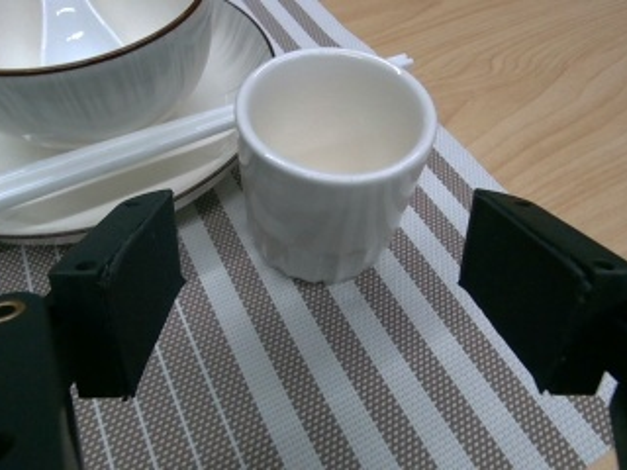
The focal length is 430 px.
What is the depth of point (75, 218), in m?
0.179
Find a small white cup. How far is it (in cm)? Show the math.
Position in the image: (337, 114)
Edge pixels: (273, 264), (364, 54)
Span in the image = √((364 − 273)² + (264 − 54)²) = 229 px
True span ≈ 8.5 cm
Distance = focal length × true span / span in the image = 430 × 8.5 / 229 = 16.0 cm
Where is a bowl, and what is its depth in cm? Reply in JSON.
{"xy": [63, 93], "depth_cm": 13.9}
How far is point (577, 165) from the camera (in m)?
0.221
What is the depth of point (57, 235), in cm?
16.3
